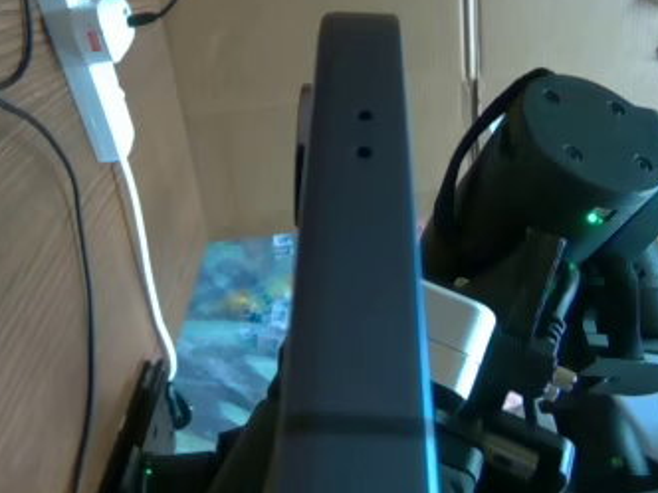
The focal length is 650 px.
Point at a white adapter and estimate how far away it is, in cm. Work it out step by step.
Location: (86, 16)
Edges: (55, 52), (126, 25)
Apparent span = sqrt((126 - 55)^2 + (52 - 25)^2) = 76 px
Real span ≈ 6.2 cm
Depth = focal length * real span / apparent span = 650 * 6.2 / 76 = 53.0 cm
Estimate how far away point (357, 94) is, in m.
0.099
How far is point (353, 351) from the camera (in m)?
0.069
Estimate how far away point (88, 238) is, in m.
0.558
